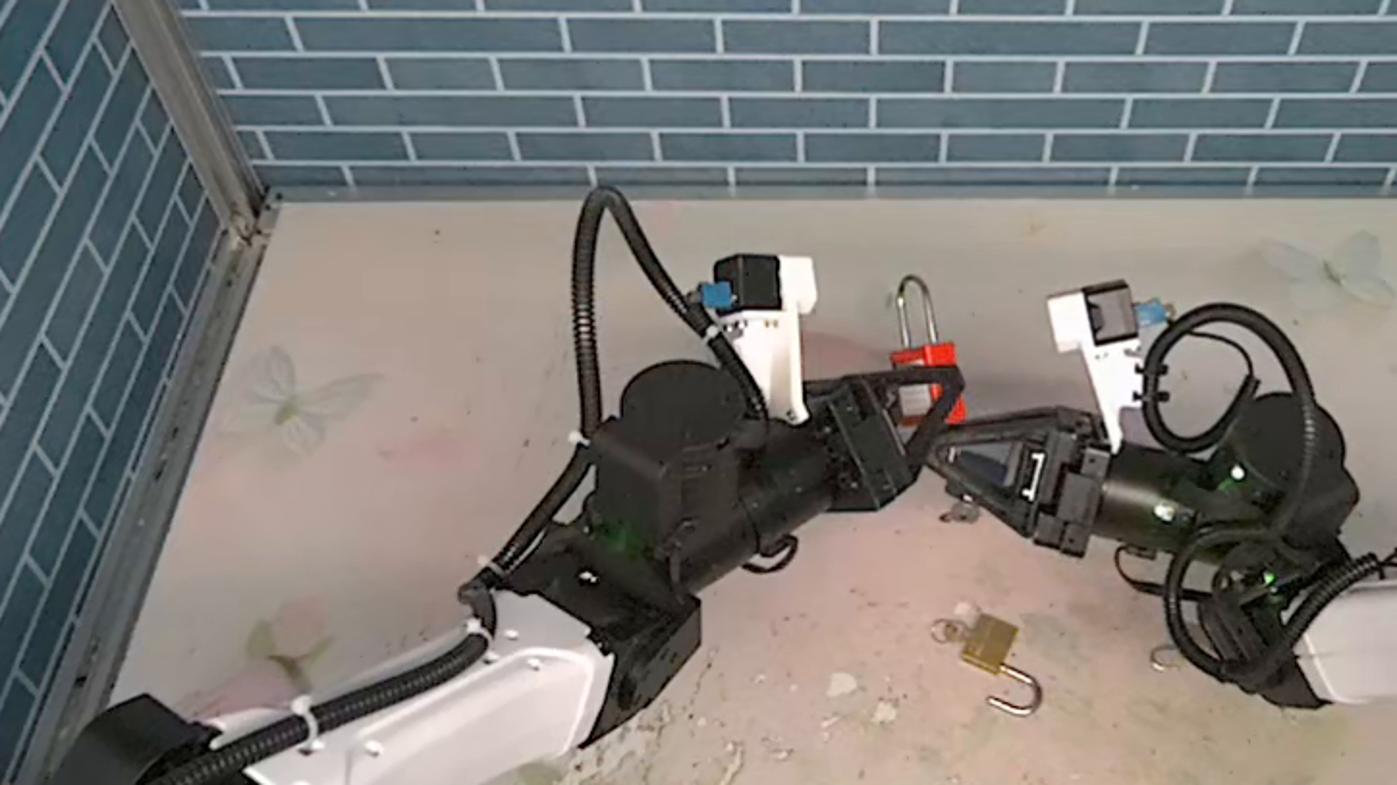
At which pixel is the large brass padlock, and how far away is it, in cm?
(988, 637), 96.1 cm
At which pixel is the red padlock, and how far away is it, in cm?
(932, 357), 79.4 cm
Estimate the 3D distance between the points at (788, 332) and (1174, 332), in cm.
21.2
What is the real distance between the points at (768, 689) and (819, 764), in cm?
6.2
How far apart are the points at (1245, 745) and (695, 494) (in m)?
0.47
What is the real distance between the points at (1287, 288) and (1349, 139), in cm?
16.0
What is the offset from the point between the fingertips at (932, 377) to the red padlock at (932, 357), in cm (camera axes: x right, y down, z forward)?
-0.1, -1.2, -2.2
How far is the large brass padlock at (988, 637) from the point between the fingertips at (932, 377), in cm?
23.6
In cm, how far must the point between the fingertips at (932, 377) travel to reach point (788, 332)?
10.9
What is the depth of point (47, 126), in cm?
98.8
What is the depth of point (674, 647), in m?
0.66
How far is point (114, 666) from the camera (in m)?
0.96
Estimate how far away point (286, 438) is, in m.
1.08
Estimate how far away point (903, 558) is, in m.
1.01
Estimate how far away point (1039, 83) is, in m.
1.19
